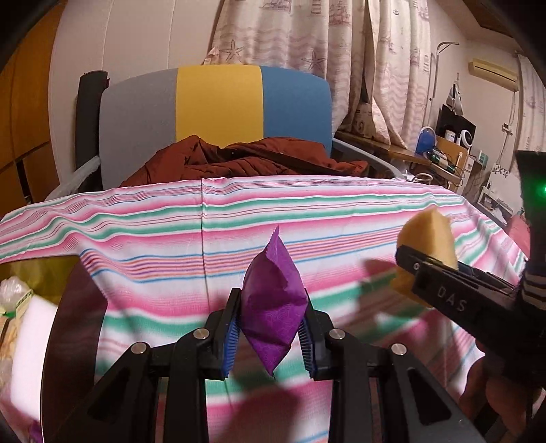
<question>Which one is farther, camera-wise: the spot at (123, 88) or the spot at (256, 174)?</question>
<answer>spot at (123, 88)</answer>
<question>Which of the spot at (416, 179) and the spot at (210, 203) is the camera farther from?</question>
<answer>spot at (416, 179)</answer>
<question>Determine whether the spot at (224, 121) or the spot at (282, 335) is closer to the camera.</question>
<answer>spot at (282, 335)</answer>
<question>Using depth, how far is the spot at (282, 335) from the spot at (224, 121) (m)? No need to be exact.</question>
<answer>0.88</answer>
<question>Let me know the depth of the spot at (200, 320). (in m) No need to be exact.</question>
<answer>0.14</answer>
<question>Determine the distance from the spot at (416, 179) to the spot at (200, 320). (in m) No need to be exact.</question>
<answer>1.29</answer>
